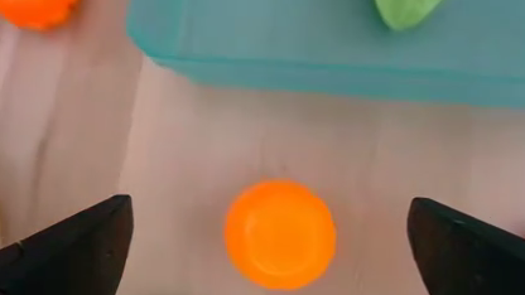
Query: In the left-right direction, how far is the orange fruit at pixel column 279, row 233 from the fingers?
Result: right 1.1cm
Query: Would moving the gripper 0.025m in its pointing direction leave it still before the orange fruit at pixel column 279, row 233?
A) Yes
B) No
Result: A) Yes
